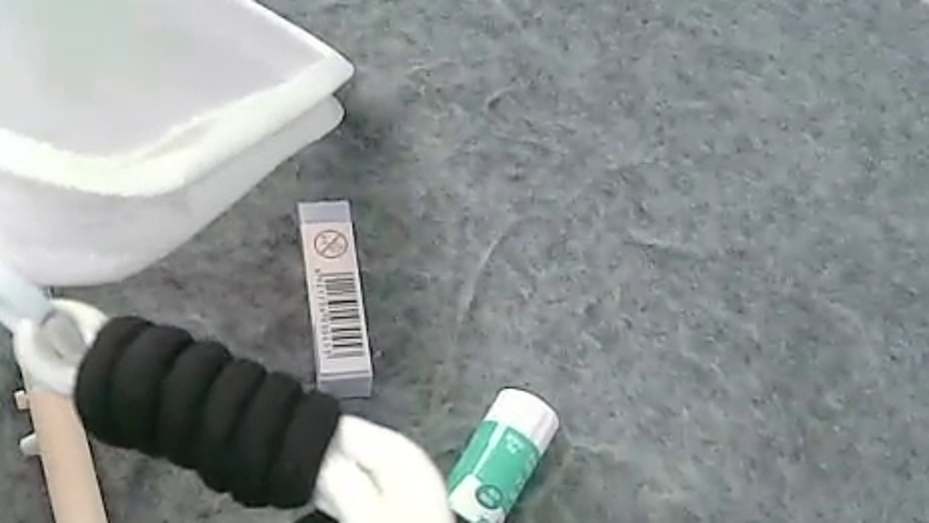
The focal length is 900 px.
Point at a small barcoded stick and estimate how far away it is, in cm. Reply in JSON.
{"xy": [333, 293], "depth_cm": 28.1}
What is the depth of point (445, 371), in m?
0.280
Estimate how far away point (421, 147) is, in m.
0.316
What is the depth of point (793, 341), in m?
0.308
